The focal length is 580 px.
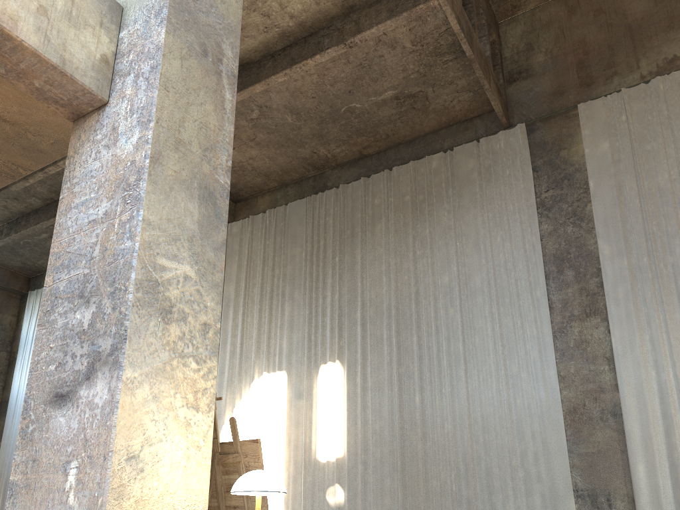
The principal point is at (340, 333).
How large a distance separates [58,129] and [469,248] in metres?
8.43

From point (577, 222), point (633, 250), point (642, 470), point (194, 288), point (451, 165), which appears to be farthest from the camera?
point (451, 165)

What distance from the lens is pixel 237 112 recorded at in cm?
1222

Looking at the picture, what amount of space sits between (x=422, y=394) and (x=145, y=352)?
28.7ft

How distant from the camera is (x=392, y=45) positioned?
10548mm

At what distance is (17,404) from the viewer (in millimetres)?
18009

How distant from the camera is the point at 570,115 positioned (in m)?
11.2

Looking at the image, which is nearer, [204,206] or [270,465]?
[204,206]

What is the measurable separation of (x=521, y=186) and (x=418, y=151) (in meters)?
2.74

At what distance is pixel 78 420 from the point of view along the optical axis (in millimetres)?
2643

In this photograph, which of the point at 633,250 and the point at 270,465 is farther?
the point at 270,465

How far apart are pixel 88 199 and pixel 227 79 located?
121 cm

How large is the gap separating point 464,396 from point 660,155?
530 cm

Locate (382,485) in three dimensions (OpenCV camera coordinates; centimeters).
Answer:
(80, 284, 1095)

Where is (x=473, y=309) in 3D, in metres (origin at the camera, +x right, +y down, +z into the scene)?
(2.52, -0.45, 10.98)

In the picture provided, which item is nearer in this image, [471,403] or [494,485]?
[494,485]

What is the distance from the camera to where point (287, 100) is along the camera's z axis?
11.9 metres

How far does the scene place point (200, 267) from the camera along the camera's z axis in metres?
3.15

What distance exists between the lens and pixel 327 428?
11889 millimetres

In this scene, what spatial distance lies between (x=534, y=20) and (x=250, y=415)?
10.4 meters

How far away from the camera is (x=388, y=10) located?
9452 millimetres

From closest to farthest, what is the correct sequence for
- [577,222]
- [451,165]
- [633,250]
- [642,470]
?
[642,470]
[633,250]
[577,222]
[451,165]

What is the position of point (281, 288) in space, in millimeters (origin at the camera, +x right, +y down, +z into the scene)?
(-1357, -1060, 13626)
